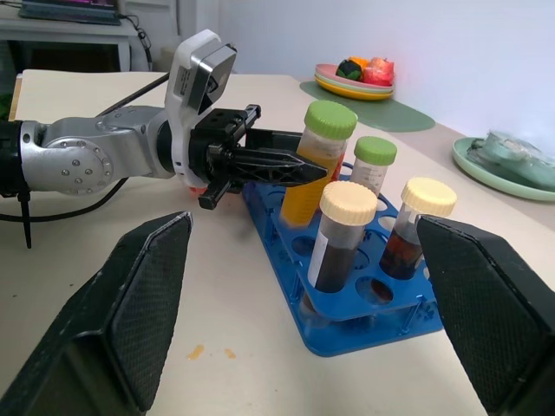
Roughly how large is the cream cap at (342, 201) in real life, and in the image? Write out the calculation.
True size ≈ 3.3 cm
Edges: (322, 195), (375, 211)
Size in the image = √((375 − 322)² + (211 − 195)²) = 55 px
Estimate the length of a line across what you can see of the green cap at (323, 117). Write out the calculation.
True size ≈ 3.7 cm
Edges: (307, 111), (354, 129)
Size in the image = √((354 − 307)² + (129 − 111)²) = 50 px
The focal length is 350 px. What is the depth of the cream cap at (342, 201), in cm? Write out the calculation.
Distance from the camera = focal length × true size ÷ size in the image = 350 × 3.3 ÷ 55 = 21.0 cm
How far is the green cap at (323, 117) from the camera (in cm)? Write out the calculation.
Distance from the camera = focal length × true size ÷ size in the image = 350 × 3.7 ÷ 50 = 25.9 cm
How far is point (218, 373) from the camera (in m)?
0.222
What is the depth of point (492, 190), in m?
0.517
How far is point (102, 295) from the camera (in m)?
0.060
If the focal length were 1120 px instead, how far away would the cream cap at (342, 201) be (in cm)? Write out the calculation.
Distance from the camera = focal length × true size ÷ size in the image = 1120 × 3.3 ÷ 55 = 67.2 cm
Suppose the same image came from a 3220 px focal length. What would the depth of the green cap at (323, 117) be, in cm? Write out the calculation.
Distance from the camera = focal length × true size ÷ size in the image = 3220 × 3.7 ÷ 50 = 238.3 cm
